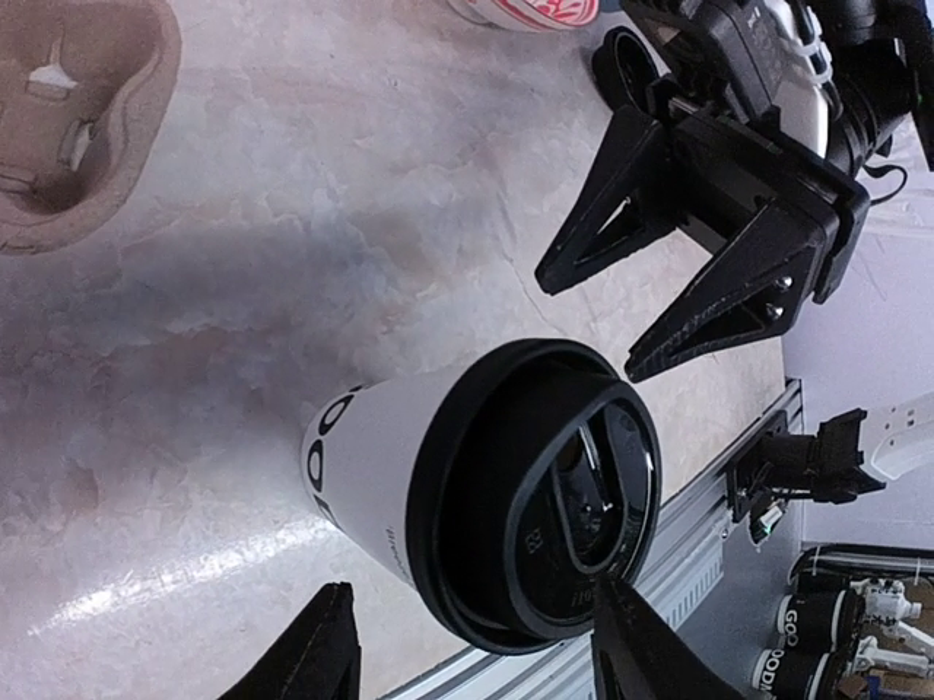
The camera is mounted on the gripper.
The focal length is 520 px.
<question>Seen from the camera, in which direction would pushing the brown cup carrier at (89, 66) sideways first bring it nearer to the black lid at (536, 480): left or right?
1: right 2: left</question>
<answer>1</answer>
<question>If the camera image were flipped horizontally, on which side of the brown cup carrier at (89, 66) would the black lid at (536, 480) appear, right or left?
1: left 2: right</question>
<answer>1</answer>
<question>If the image were displayed upside down on a monitor, which of the black lid at (536, 480) or the brown cup carrier at (89, 66) would a viewer see further down the screen?
1: the brown cup carrier 2: the black lid</question>
<answer>1</answer>
